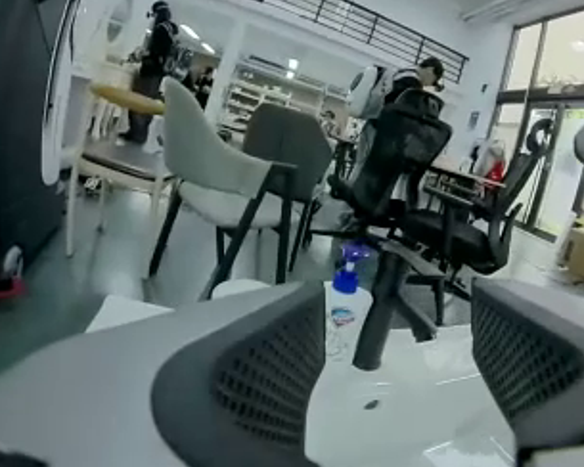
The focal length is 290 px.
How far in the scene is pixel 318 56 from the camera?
521.6 cm

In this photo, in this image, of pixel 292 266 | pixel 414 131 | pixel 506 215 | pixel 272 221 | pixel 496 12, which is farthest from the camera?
pixel 496 12

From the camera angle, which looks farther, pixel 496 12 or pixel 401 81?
pixel 496 12

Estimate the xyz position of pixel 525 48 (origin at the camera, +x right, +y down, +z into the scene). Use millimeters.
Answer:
(4401, -3411, 3539)

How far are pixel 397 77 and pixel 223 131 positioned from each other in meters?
4.915

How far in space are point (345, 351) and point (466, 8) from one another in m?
7.391

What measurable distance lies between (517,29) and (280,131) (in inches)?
246.98

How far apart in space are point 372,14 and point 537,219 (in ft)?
16.986

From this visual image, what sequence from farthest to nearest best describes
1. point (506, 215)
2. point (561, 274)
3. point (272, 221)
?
point (561, 274), point (506, 215), point (272, 221)

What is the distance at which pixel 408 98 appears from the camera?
52.71 inches

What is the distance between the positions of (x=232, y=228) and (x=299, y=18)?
17.786ft

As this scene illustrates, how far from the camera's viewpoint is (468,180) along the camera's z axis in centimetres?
180.0

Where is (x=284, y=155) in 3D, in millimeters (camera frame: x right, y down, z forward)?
(-44, -346, 1328)

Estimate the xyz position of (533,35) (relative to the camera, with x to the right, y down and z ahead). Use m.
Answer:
(4.500, -3.638, 3.316)

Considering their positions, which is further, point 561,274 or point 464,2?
point 464,2

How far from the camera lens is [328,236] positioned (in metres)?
1.989

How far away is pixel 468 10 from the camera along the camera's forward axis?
4.263 meters

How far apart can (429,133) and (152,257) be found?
1.482 meters

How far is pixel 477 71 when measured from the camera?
15.060 ft

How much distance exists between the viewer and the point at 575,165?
2.882 m

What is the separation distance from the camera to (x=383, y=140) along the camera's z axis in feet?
4.730

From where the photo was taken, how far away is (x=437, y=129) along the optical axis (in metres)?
1.394

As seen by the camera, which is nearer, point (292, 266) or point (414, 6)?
point (292, 266)
